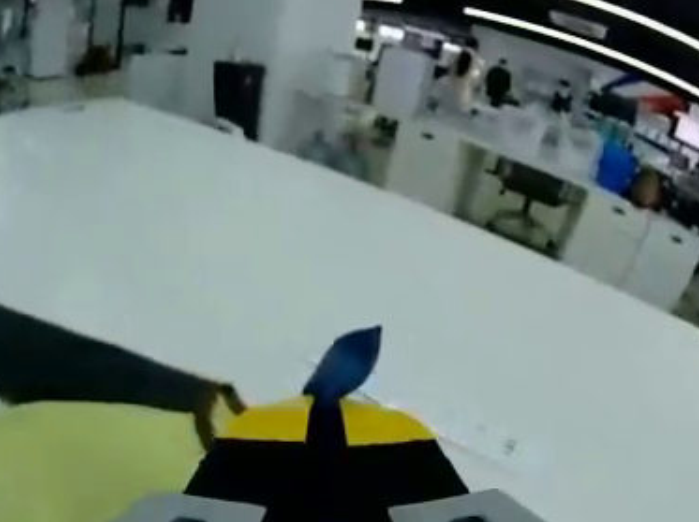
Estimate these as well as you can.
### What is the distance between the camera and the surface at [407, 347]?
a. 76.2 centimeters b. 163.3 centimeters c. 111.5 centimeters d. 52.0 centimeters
d

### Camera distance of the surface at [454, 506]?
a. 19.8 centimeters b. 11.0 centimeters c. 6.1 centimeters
c

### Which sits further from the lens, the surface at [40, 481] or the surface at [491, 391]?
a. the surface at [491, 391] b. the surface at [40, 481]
a

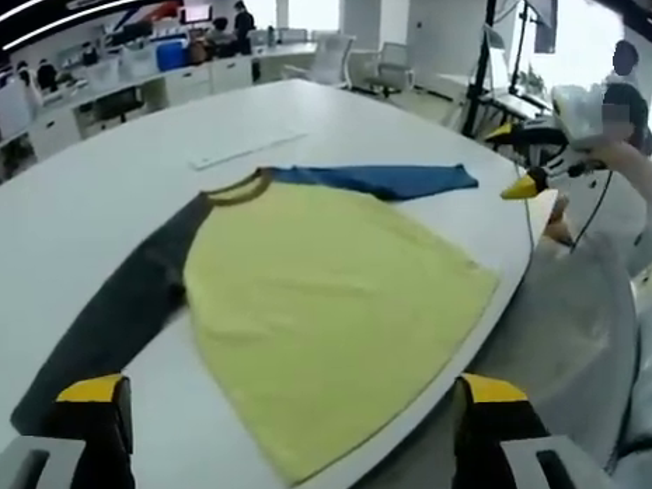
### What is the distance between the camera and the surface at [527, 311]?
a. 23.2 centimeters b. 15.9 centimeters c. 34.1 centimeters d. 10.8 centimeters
c

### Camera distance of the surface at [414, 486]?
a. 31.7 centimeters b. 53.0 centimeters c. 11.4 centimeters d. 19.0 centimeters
d

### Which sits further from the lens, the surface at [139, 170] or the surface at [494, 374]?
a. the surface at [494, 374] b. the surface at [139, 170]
b

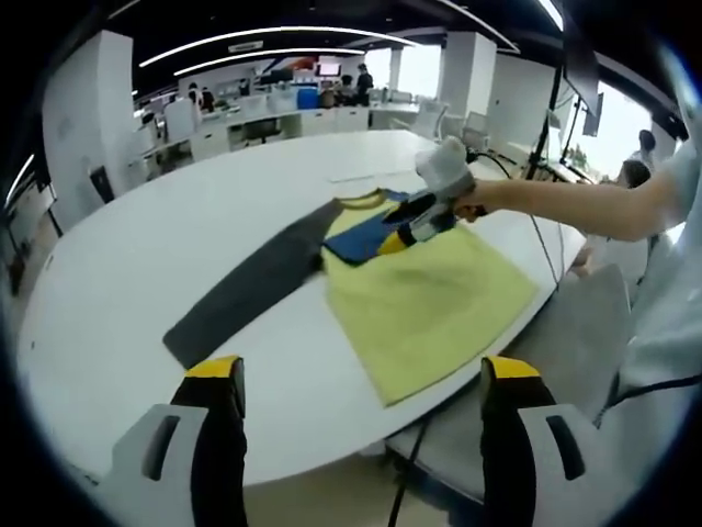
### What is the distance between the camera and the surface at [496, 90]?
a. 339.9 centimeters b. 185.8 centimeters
a

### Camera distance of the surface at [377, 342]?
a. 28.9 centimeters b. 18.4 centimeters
a

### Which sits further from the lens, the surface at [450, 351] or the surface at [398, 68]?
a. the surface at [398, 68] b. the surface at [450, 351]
a

